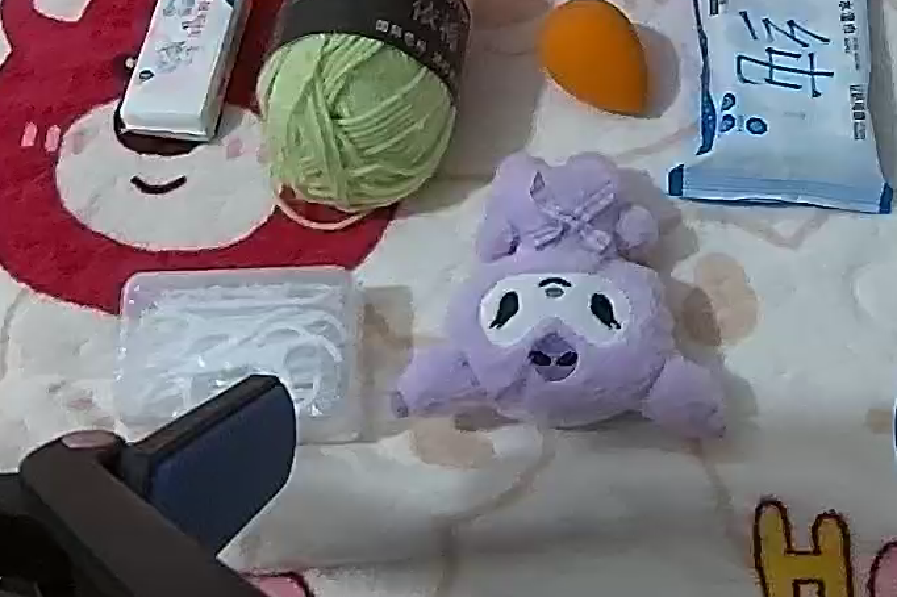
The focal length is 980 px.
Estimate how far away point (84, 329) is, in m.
0.353
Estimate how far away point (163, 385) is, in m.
0.319
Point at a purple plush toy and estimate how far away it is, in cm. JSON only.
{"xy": [557, 329], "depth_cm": 31.4}
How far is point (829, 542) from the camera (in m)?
0.293
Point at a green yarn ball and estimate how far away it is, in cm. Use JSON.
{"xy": [351, 115], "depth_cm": 34.3}
